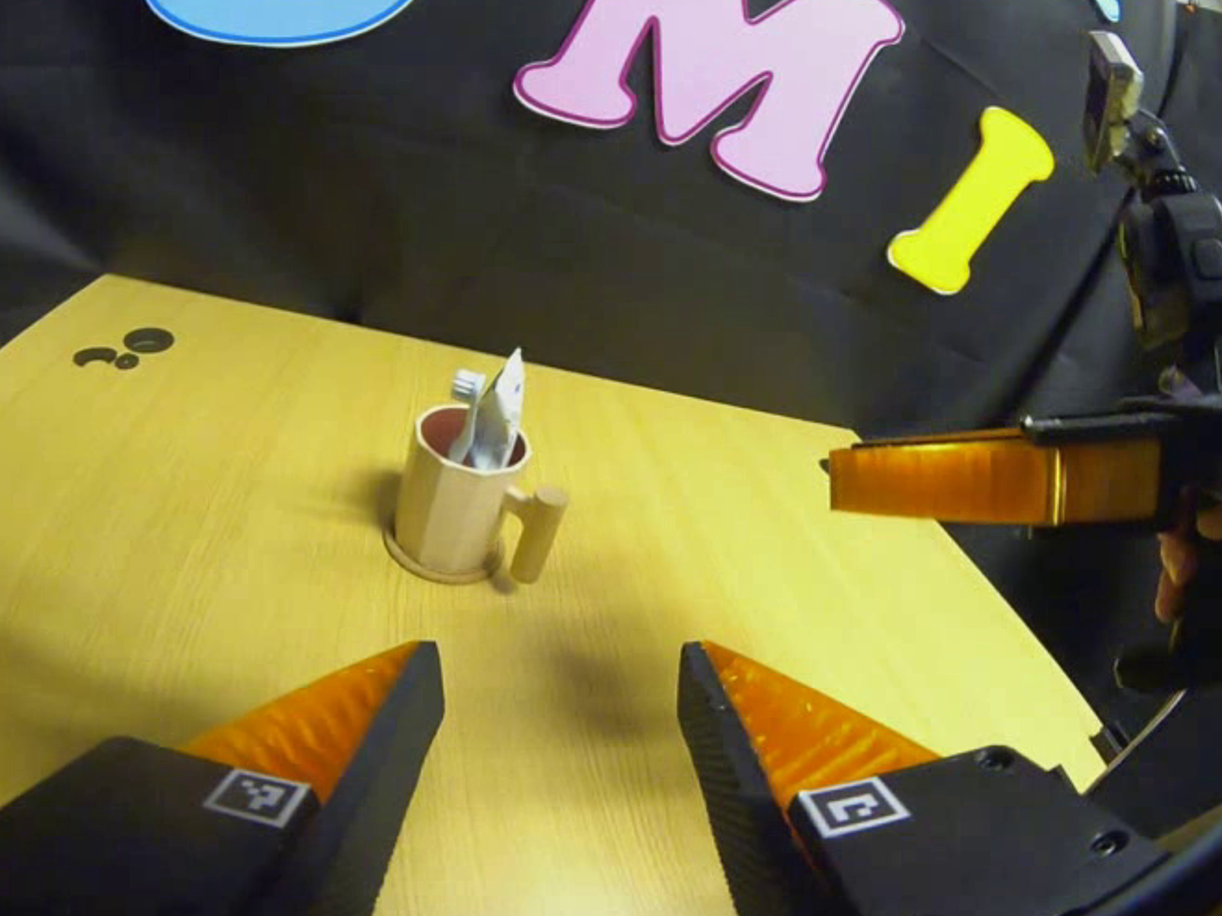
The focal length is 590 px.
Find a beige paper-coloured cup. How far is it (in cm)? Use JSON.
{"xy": [455, 503], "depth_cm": 35.3}
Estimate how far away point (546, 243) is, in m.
0.611
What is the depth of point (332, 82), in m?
0.445
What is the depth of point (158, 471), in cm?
35.5
